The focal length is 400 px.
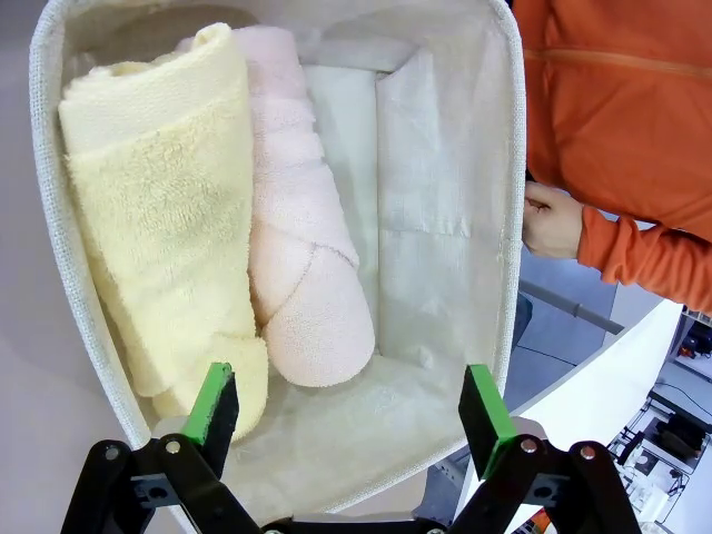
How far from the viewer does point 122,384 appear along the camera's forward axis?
0.13 m

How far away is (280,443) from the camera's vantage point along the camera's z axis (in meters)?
0.26

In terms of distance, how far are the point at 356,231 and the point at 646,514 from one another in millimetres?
4075

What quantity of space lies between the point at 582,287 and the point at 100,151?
8.071 ft

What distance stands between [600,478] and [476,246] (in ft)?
0.59

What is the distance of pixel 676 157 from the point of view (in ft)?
1.02

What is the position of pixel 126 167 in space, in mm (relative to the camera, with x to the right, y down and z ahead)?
(-76, -35, 114)

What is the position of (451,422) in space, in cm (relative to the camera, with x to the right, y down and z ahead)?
(6.9, 10.6, 27.5)

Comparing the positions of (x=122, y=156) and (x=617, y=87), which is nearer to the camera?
(x=122, y=156)

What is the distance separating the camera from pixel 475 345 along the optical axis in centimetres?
26.2

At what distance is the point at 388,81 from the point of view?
0.26m

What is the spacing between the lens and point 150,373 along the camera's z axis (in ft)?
0.55

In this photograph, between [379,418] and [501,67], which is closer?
[501,67]

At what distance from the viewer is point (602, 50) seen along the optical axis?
0.32 metres

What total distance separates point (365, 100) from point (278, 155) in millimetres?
121

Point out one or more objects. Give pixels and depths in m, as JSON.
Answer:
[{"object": "pale yellow towel", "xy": [156, 213], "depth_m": 0.130}, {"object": "pink towel", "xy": [300, 255], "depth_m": 0.208}]

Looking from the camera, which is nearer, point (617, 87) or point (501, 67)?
point (501, 67)

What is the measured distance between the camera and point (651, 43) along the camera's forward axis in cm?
27.7
